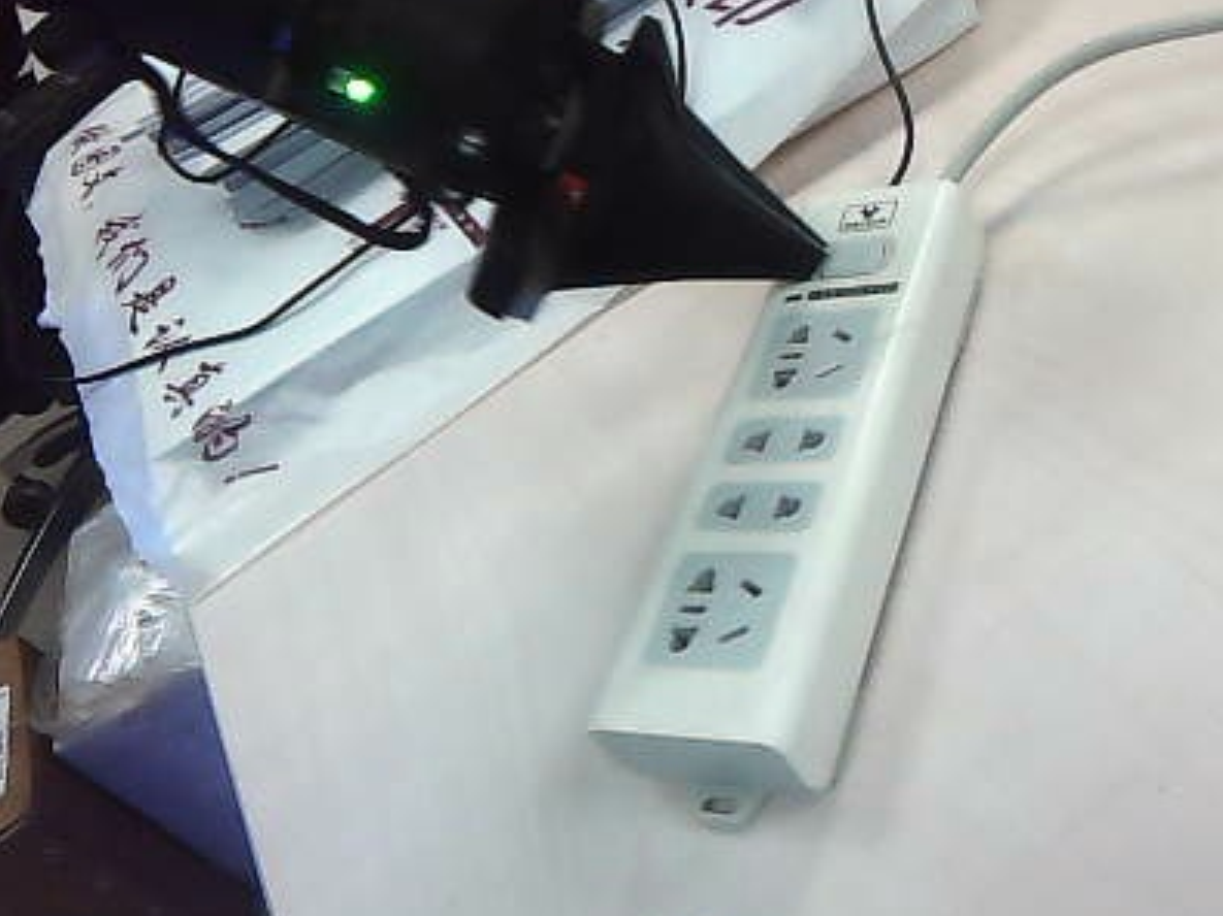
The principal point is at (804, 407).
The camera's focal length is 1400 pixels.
Roughly where is the power strip relative to the camera, in millimeters? Use x right, y down, z forward for the axes and give x, y, z. -> (-18, 69, 332)
